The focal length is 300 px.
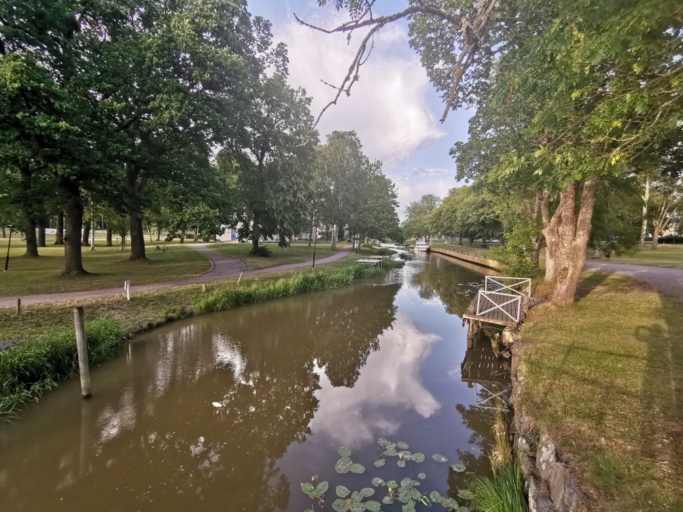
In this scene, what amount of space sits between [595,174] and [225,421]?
8361 millimetres

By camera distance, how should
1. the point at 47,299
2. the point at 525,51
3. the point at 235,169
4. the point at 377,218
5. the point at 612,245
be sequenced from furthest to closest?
the point at 377,218, the point at 235,169, the point at 612,245, the point at 47,299, the point at 525,51

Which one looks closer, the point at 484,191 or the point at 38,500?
the point at 38,500

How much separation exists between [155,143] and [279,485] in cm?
1792

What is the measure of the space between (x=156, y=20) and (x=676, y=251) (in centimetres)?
4197

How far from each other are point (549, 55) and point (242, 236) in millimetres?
24786

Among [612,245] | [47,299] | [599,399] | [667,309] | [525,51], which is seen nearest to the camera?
[599,399]

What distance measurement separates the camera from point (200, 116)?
14.7m

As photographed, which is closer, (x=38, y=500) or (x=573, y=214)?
(x=38, y=500)

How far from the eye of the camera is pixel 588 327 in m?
7.65

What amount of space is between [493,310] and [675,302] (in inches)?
208

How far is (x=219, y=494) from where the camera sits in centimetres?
413

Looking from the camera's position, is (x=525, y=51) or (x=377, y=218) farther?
(x=377, y=218)

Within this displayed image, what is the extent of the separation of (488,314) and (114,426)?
397 inches

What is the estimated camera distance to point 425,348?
10288 millimetres

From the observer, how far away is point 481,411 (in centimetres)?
648

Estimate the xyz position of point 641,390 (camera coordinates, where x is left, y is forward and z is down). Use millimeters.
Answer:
(-4614, 4616, 2066)

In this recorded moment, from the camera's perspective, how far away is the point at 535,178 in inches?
355

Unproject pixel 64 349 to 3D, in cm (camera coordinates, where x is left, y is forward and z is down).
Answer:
(663, 723, 224)

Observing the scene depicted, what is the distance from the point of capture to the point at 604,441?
358 cm

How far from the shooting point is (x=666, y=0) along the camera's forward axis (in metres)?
3.13

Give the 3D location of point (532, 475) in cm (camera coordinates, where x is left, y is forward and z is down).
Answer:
(-236, 371, 271)

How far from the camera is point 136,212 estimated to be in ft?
52.9
